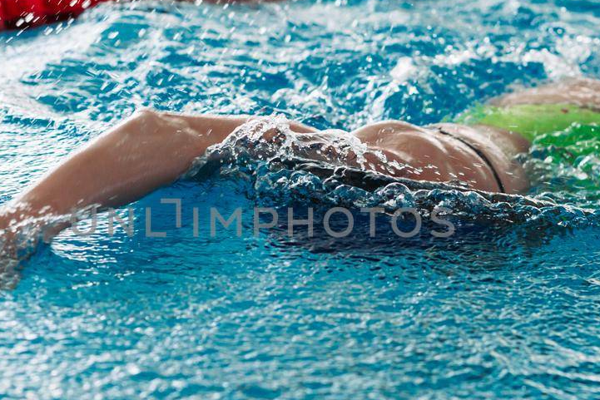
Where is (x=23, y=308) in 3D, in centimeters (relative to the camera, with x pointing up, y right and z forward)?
(-19, -47, 198)

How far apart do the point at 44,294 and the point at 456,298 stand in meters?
0.74

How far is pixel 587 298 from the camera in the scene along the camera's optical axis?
7.24ft

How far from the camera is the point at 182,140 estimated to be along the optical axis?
2144 millimetres

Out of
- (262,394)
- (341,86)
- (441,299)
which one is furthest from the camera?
(341,86)

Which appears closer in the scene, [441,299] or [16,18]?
[441,299]

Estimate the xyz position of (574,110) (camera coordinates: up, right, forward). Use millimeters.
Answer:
(230, 702, 3040)

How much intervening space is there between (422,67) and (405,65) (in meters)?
0.05

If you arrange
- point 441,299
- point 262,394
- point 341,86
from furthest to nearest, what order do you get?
point 341,86, point 441,299, point 262,394

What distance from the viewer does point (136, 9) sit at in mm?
4122

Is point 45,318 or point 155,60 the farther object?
point 155,60

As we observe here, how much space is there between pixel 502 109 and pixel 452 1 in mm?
1815

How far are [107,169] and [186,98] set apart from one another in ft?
4.36

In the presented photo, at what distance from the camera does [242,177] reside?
2323mm

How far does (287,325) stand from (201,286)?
0.22 meters

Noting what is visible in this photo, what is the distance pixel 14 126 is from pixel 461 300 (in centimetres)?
139

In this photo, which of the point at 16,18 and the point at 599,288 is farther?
the point at 16,18

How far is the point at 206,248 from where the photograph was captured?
2.30 meters

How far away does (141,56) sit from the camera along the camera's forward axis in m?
3.63

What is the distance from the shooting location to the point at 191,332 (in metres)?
1.97

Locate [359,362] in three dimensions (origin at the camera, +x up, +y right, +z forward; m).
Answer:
(-0.26, 0.10, 1.90)

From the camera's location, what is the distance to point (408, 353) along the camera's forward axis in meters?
1.94

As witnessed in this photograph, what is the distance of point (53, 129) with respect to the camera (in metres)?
3.00
